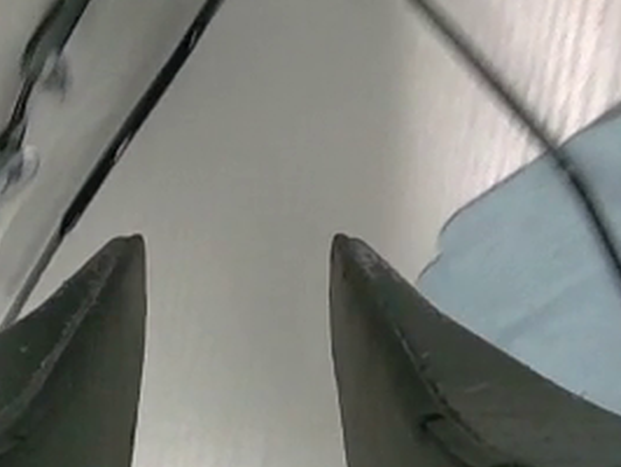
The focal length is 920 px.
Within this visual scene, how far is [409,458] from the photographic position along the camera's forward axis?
8.0 centimetres

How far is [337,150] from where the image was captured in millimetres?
209

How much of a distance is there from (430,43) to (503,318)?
0.067 metres

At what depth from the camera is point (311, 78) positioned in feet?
0.666

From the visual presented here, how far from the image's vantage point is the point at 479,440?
71 millimetres

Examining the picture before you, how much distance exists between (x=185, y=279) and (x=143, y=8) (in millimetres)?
67

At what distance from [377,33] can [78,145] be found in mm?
76

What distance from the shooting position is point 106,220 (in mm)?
222

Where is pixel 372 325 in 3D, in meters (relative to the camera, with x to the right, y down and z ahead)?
(0.007, 0.010, 0.107)

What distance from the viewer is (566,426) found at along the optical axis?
76mm

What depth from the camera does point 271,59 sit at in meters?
0.203

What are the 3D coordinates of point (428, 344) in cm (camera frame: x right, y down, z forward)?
(1.2, 1.2, 9.9)

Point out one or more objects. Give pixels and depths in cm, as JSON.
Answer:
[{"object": "sunglasses", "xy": [47, 66], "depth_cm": 20.9}]

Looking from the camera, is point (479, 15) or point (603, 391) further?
point (603, 391)

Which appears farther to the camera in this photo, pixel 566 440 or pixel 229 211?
pixel 229 211

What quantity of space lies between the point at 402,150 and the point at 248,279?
4.9 centimetres

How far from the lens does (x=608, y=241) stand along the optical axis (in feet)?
0.681
